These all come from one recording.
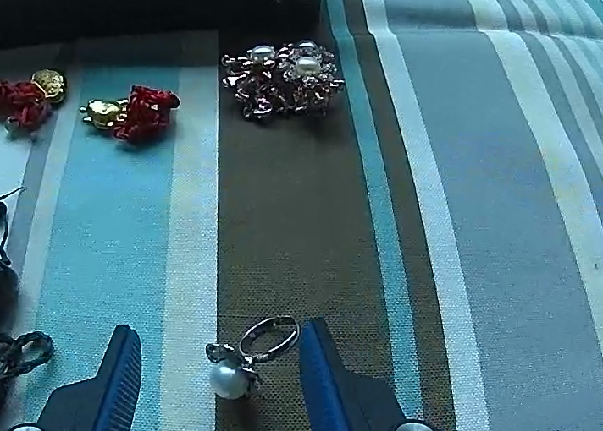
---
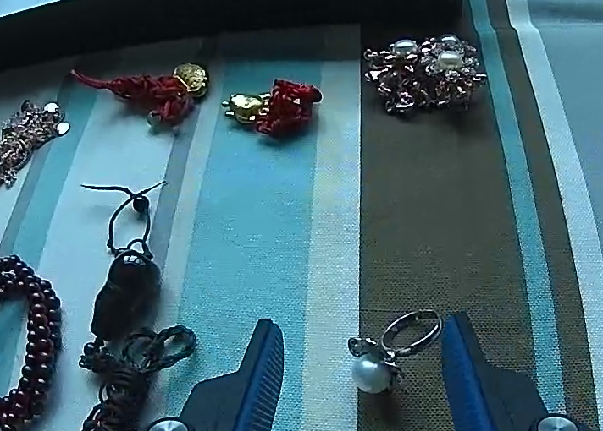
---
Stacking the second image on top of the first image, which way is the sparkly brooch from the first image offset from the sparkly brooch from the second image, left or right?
left

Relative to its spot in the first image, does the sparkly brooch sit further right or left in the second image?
right

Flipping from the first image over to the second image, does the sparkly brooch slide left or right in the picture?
right

